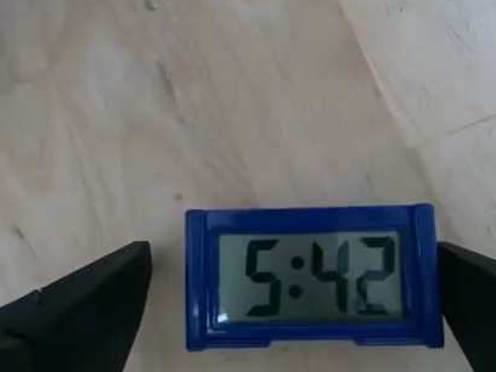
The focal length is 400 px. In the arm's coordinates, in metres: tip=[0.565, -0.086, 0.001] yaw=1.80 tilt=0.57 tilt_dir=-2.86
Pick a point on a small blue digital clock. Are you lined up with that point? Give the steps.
Small blue digital clock: pixel (305, 274)
Where the gripper would land: (289, 255)
Offset right in the picture ≈ 0.003 m
Offset up in the picture ≈ -0.005 m
Picture right, in the arm's axes = (cos(yaw), sin(yaw)) = (cos(1.80), sin(1.80)) = (-0.227, 0.974)
Picture up, in the arm's axes = (-sin(yaw), cos(yaw)) = (-0.974, -0.227)
Move = offset right × picture right + offset up × picture up = 0.003 × (-0.227, 0.974) + (-0.005) × (-0.974, -0.227) = (0.004, 0.004) m
Goal = tip + move = (0.565, -0.086) + (0.004, 0.004) = (0.569, -0.082) m
Distance to move = √(0.004² + 0.004²) = 0.006 m
Lined up (within 0.02 m)? 0.006 < 0.02, so yes
